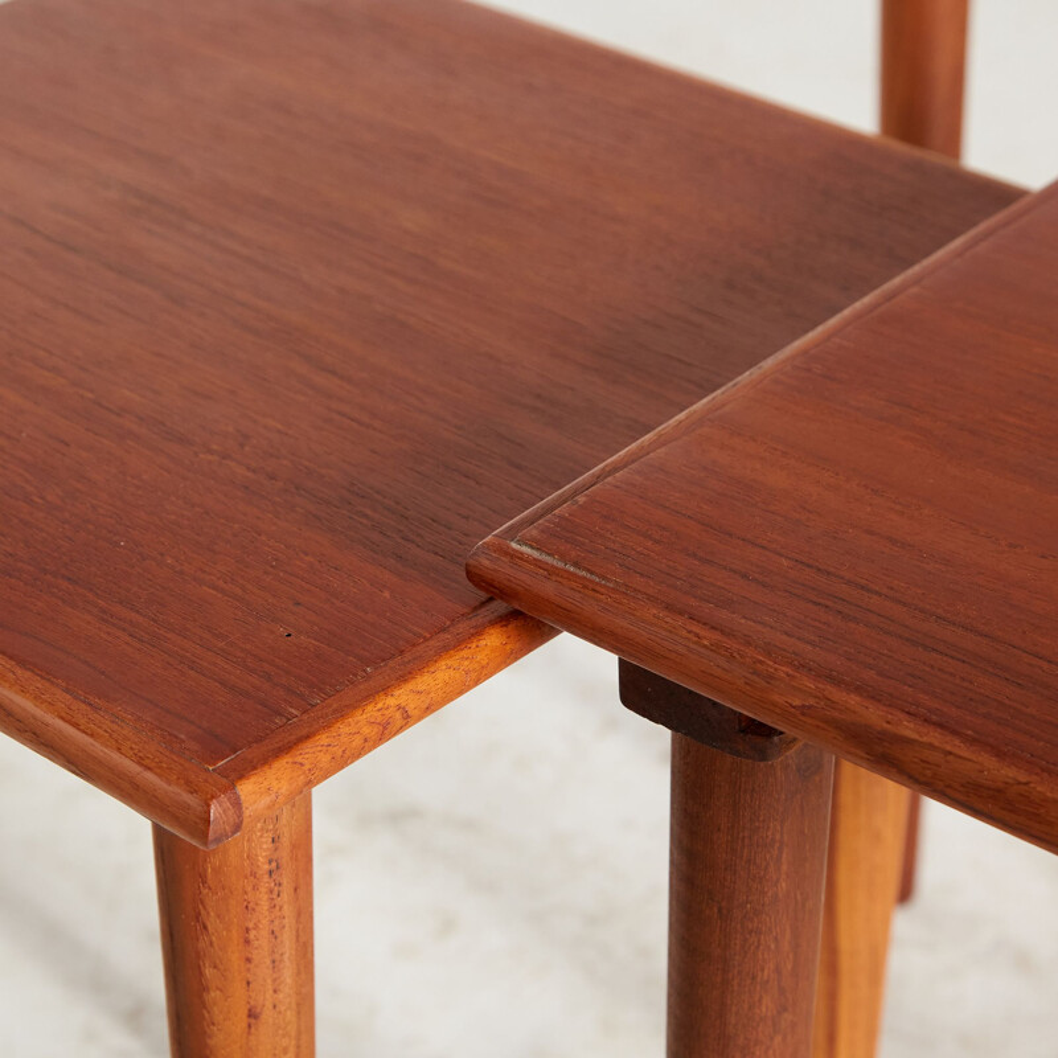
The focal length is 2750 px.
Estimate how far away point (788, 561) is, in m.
0.591
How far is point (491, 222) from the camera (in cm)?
76.0
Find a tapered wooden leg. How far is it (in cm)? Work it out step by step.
Position in the image: (910, 849)
Edge pixels: (905, 902), (917, 794)
Apparent span = sqrt((917 - 905)^2 + (902 - 794)^2) = 109 px
Real span: about 4.1 cm
Depth = focal length * real span / apparent span = 2750 * 4.1 / 109 = 103.4 cm
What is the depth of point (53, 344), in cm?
70.3
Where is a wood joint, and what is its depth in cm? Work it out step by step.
Position in the image: (700, 716)
Edge pixels: (619, 681), (786, 753)
Apparent span = sqrt((786 - 619)^2 + (753 - 681)^2) = 182 px
Real span: about 4.1 cm
Depth = focal length * real span / apparent span = 2750 * 4.1 / 182 = 62.0 cm
